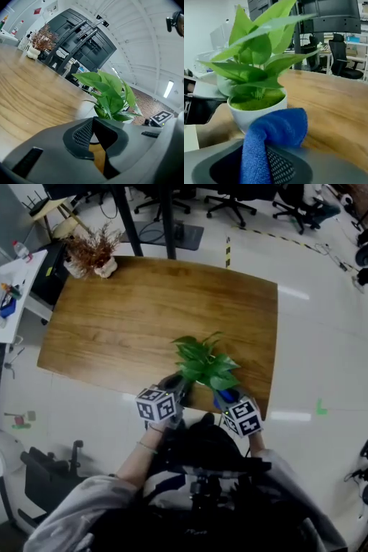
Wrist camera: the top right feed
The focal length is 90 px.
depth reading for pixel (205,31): 1401 millimetres
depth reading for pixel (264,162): 73 millimetres
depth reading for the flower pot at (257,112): 121 millimetres
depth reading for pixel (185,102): 118 millimetres
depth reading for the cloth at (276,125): 107 millimetres
